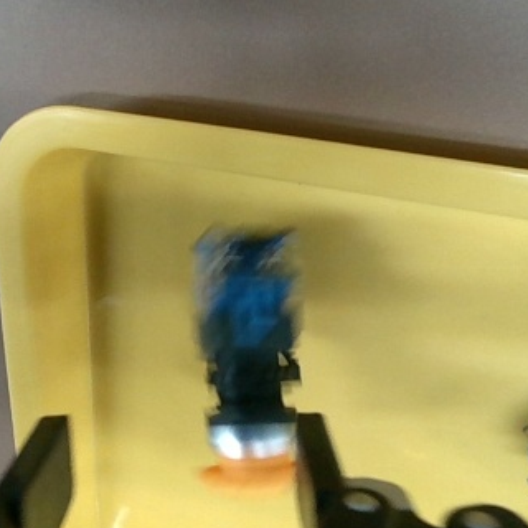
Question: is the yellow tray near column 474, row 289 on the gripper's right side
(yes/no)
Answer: yes

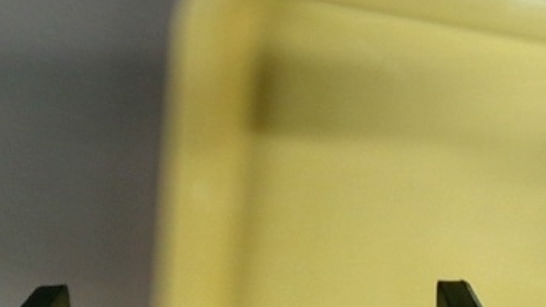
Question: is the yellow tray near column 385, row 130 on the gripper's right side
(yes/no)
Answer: yes

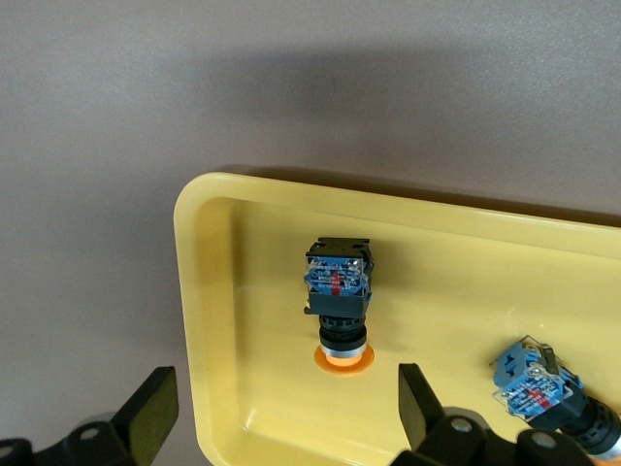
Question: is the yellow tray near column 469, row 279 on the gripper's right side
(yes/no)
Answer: yes

